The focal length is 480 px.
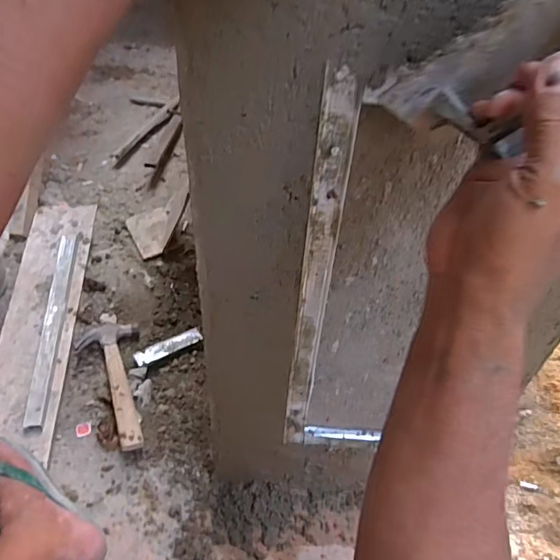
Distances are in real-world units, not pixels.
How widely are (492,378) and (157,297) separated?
0.82 m

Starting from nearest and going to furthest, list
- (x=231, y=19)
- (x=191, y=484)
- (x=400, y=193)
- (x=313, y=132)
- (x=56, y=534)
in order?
1. (x=231, y=19)
2. (x=313, y=132)
3. (x=400, y=193)
4. (x=56, y=534)
5. (x=191, y=484)

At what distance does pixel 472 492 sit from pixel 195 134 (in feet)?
1.05

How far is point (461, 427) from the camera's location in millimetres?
268

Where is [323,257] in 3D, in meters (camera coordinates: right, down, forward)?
(0.042, -0.021, 0.467)

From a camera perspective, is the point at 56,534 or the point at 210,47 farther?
the point at 56,534

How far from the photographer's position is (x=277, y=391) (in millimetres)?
620

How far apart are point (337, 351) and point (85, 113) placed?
1.40 meters

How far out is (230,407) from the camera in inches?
25.43

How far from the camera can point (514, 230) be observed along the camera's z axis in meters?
0.24

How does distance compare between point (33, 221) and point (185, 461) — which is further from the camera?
point (33, 221)

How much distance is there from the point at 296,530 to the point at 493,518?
21.48 inches

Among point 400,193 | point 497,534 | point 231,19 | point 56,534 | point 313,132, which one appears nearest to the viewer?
point 497,534

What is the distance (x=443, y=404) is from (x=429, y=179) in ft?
0.73

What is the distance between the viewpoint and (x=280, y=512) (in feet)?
2.47

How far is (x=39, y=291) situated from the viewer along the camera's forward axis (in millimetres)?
961

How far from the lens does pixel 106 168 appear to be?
4.417 feet

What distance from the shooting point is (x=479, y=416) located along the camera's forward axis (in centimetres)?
26.5

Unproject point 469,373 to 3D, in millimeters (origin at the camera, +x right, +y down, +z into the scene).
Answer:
(106, 53, 267)

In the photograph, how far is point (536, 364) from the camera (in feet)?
1.87

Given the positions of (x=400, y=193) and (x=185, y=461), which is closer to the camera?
(x=400, y=193)

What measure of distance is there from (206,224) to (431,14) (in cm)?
24.1

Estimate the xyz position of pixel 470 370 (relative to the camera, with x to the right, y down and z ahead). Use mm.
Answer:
(107, 51, 267)
